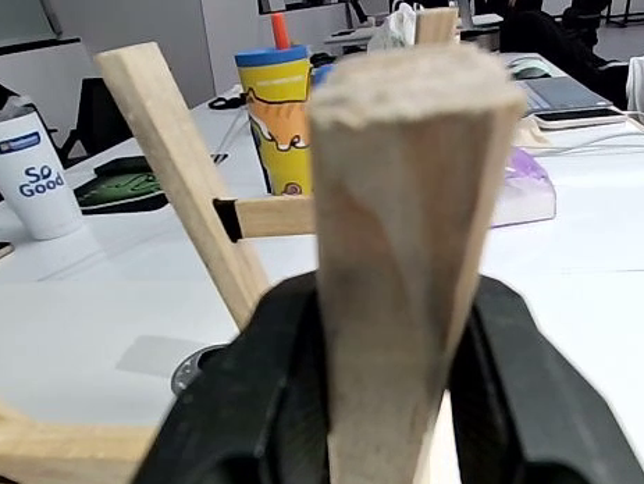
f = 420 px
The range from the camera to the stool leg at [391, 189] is 2.3 inches.
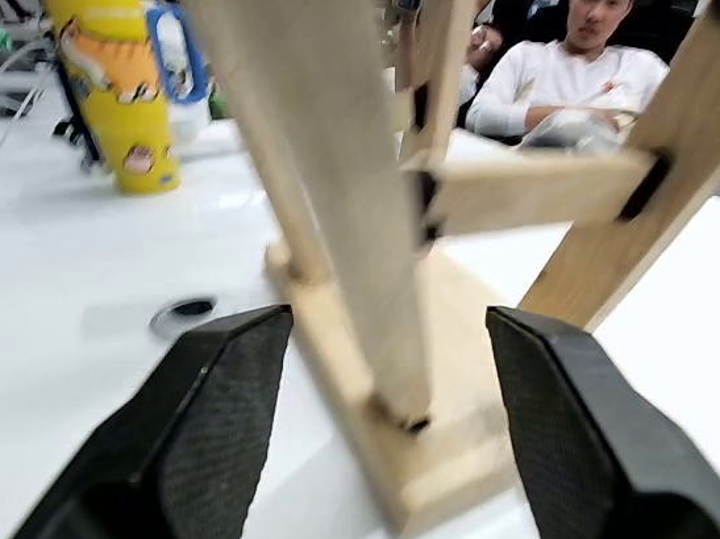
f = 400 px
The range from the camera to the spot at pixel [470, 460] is 6.3 inches.
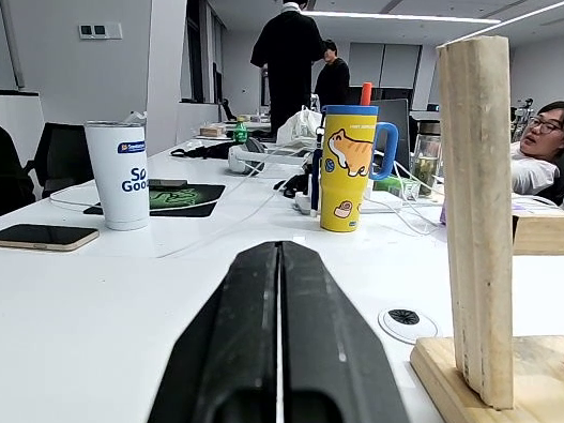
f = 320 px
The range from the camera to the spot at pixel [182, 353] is 2.4 inches.
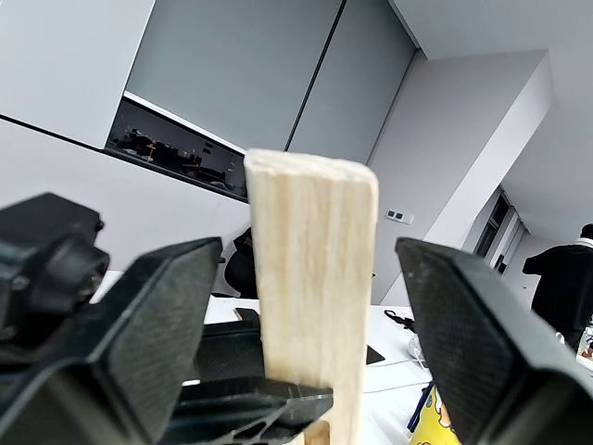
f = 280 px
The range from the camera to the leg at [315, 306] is 3.7 inches.
